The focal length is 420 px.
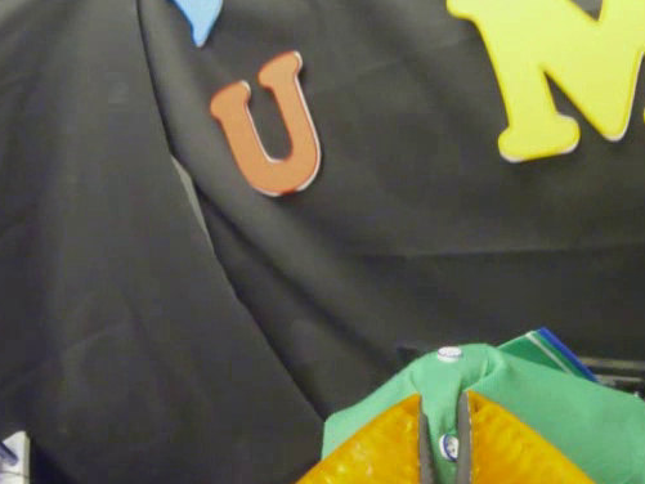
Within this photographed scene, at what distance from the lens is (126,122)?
1034 millimetres

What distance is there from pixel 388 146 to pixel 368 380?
71.4cm

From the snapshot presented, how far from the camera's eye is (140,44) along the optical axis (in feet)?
3.422

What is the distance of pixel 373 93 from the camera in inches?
26.64

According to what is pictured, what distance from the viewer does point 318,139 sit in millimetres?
808

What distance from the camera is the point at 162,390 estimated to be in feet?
3.533

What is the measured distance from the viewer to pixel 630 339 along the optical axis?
0.564 m

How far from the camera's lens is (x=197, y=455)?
3.614 feet

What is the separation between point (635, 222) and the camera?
1.612 feet

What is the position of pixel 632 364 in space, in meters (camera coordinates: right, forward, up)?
(0.261, 0.279, -0.128)

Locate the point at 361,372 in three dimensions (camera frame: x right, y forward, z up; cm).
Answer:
(8.8, 107.7, -39.8)

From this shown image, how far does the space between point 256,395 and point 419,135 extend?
0.953 meters

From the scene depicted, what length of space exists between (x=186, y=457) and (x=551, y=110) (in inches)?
53.24

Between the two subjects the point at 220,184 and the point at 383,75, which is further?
the point at 220,184

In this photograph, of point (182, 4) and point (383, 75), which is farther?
point (182, 4)

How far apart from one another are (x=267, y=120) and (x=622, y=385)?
84.0 centimetres

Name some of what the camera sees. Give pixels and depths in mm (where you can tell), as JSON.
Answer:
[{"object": "black cloth wall", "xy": [515, 214], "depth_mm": 614}, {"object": "small white button", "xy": [449, 354]}, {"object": "green garment", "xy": [572, 420]}]

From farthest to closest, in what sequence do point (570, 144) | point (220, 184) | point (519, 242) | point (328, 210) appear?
point (220, 184) → point (328, 210) → point (519, 242) → point (570, 144)
